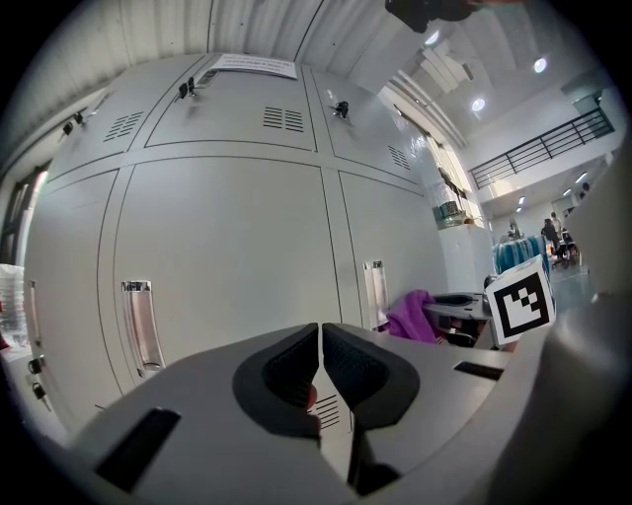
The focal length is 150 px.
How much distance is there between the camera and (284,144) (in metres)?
0.188

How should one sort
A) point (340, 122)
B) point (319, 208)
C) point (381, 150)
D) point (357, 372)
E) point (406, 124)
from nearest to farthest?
point (357, 372) → point (319, 208) → point (340, 122) → point (381, 150) → point (406, 124)

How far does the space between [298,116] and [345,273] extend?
10.95 inches

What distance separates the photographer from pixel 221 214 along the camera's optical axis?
141mm

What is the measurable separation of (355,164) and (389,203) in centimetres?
9.4

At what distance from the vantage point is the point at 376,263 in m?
0.212

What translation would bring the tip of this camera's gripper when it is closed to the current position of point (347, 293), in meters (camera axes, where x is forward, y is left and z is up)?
(0.073, -0.030, 0.001)

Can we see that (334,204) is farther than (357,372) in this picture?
Yes

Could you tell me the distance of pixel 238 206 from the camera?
150 mm

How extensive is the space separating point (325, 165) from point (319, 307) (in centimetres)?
20.2

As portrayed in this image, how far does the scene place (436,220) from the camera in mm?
450

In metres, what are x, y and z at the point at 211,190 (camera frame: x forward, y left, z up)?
(0.140, 0.118, 0.069)

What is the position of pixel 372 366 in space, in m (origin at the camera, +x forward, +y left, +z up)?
(0.058, -0.027, -0.055)

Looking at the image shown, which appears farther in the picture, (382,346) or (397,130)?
(397,130)

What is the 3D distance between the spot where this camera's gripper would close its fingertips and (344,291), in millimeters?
77

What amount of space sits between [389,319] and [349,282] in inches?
3.41

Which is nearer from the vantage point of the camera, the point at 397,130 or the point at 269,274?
the point at 269,274

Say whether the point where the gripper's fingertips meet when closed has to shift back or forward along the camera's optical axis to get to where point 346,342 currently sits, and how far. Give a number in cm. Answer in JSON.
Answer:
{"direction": "back", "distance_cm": 3.2}

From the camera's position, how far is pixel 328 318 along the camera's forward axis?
0.167 metres

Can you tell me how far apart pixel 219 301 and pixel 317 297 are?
0.103 m

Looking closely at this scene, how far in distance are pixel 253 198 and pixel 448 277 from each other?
46.3cm

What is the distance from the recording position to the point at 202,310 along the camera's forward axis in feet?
0.387

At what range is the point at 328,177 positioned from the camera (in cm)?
20.6

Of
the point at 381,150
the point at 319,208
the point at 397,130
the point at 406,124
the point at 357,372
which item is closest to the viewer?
the point at 357,372

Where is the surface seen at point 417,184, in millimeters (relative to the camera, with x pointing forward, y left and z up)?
(320, -256, 172)

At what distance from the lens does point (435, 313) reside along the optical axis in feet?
0.516

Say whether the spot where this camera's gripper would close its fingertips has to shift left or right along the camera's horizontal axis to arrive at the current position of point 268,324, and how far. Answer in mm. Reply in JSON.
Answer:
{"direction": "left", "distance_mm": 58}
